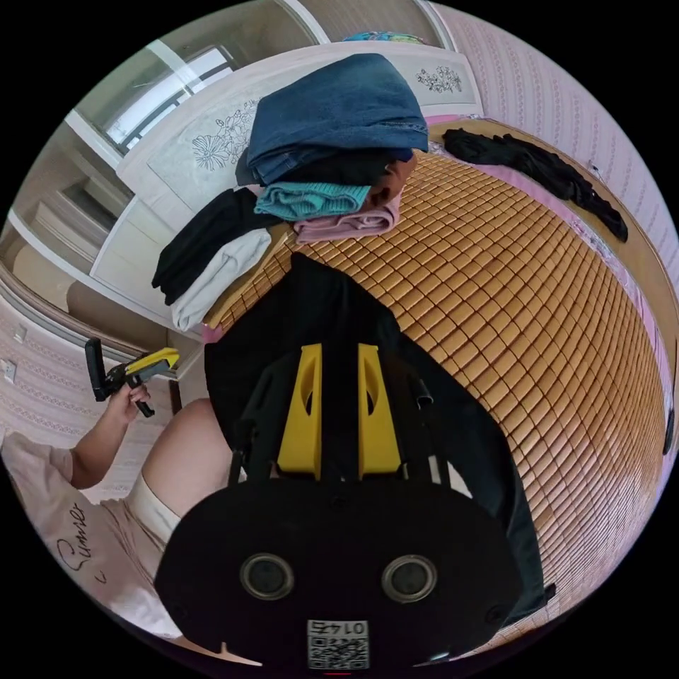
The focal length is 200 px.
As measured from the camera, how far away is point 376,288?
329mm

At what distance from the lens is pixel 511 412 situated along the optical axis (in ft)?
0.679

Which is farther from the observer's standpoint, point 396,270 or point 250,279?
point 250,279

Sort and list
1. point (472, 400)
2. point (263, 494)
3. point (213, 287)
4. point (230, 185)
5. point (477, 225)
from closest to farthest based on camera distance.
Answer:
point (263, 494), point (472, 400), point (477, 225), point (213, 287), point (230, 185)

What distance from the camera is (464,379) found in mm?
243

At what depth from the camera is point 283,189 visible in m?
0.292

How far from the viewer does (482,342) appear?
24.8cm

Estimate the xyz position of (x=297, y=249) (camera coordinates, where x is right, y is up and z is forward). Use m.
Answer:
(-0.105, 0.230, 0.429)

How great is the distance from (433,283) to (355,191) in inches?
7.97

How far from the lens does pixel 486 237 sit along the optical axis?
29.5cm

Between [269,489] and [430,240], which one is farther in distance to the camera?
[430,240]

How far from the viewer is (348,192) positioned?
10.76 inches

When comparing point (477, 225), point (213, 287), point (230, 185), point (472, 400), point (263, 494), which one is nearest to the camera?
point (263, 494)

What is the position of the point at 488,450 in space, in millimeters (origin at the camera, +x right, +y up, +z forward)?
(196, -138, 201)

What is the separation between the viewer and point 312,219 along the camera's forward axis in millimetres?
415

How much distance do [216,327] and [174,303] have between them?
0.406 feet

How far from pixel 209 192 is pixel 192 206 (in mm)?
82

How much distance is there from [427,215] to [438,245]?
0.319ft

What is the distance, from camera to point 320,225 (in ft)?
1.338

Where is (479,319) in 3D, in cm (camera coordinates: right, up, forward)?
(21.0, 4.2, 25.8)

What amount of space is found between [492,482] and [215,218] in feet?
2.190

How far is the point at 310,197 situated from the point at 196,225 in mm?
291
